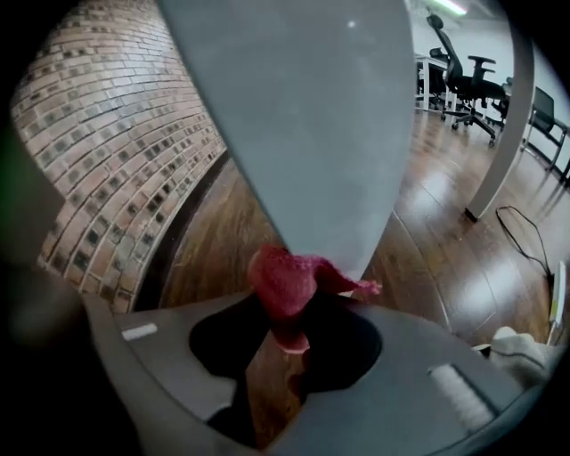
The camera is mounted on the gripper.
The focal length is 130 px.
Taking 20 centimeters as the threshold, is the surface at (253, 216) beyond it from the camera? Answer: yes
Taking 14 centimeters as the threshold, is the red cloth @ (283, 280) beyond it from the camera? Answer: no
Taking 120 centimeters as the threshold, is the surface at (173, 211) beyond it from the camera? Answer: no
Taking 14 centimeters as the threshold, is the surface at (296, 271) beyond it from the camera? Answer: no
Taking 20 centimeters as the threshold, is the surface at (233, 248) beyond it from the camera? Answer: yes
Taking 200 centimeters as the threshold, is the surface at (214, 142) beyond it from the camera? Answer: no
